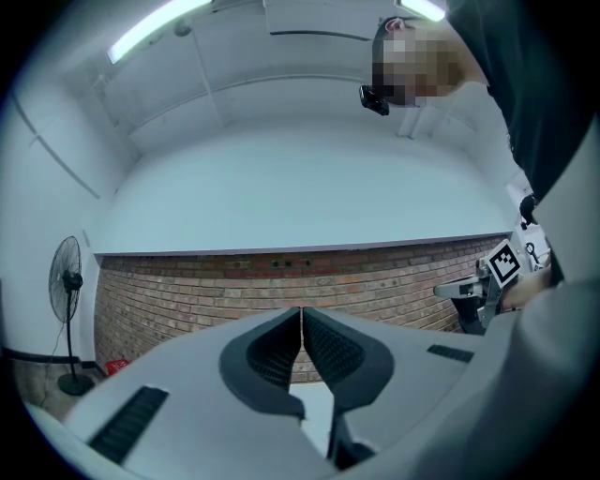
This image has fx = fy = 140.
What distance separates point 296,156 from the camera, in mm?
1018
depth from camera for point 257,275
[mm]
817
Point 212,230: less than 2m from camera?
yep
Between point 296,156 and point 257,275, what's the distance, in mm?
928
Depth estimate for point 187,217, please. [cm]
82.2
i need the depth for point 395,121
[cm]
127.8
